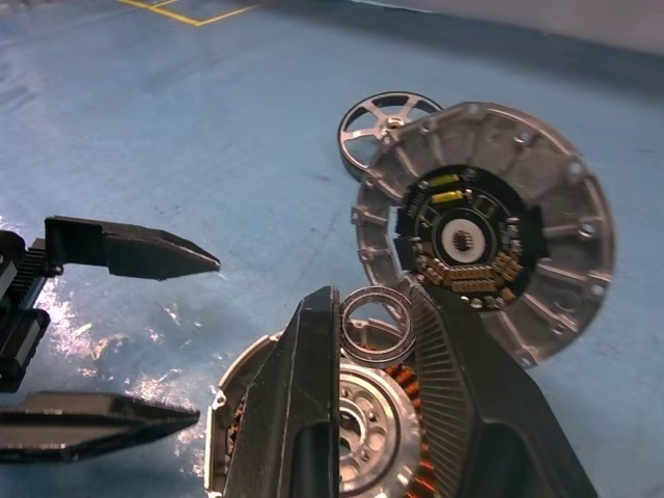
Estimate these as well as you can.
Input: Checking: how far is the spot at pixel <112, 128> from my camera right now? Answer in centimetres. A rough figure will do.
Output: 38 cm
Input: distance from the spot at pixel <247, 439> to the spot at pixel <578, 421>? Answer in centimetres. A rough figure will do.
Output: 17 cm
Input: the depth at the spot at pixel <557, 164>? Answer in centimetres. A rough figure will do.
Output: 12 cm
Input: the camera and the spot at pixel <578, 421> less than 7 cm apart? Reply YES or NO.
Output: NO
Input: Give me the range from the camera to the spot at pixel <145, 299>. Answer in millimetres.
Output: 235 mm
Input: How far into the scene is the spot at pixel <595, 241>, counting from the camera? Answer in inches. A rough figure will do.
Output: 4 in
